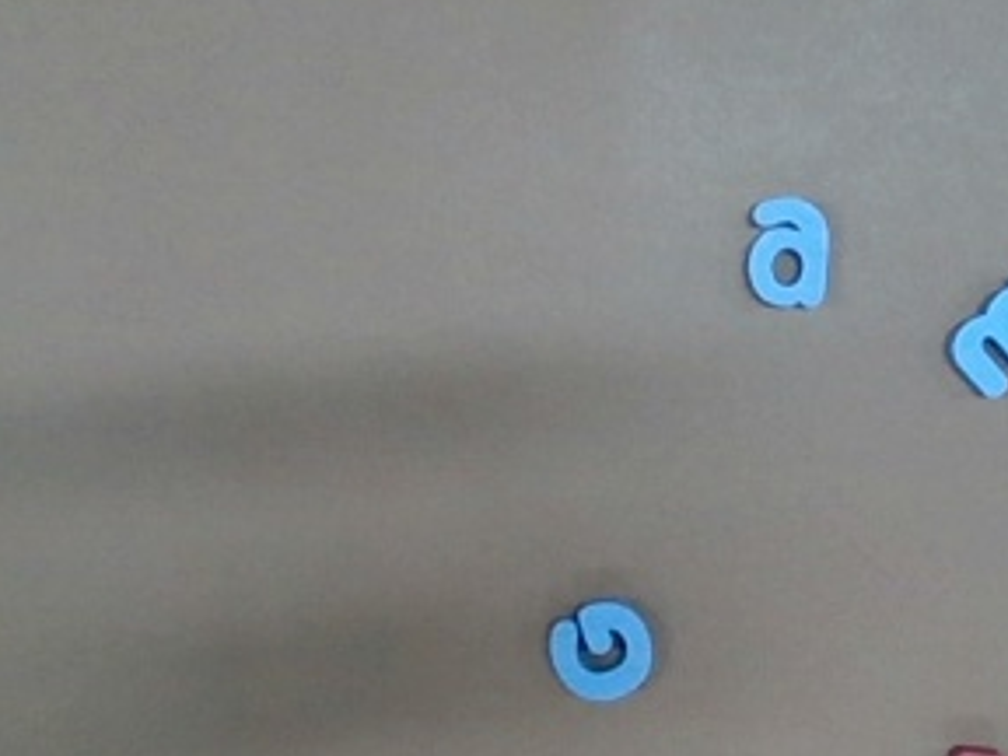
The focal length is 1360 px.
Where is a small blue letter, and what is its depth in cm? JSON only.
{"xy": [796, 232], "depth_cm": 41.6}
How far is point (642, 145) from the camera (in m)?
0.420
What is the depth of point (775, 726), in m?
0.438
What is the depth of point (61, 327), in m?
0.427
